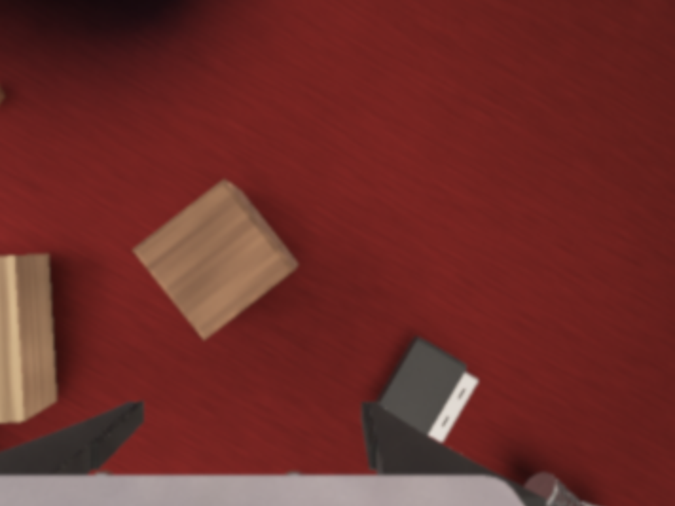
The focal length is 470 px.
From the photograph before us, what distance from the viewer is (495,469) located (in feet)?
0.662

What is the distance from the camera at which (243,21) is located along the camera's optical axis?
7.55 inches

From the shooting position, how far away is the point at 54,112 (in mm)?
189

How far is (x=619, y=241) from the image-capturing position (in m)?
0.202

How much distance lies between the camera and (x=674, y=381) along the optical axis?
0.672 ft

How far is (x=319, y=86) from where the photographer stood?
19.4cm

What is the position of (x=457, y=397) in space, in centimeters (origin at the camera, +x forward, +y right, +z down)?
(19.4, 5.0, 5.9)

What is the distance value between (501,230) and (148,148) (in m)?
0.152

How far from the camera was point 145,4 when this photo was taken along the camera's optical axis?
0.190 metres

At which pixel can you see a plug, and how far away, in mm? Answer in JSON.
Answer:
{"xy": [427, 389], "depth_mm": 192}

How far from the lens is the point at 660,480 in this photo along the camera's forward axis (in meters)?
0.206

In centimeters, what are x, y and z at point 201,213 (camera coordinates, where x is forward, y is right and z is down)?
(15.5, -4.5, -1.3)

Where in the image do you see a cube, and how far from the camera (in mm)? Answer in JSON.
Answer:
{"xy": [215, 258], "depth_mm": 156}
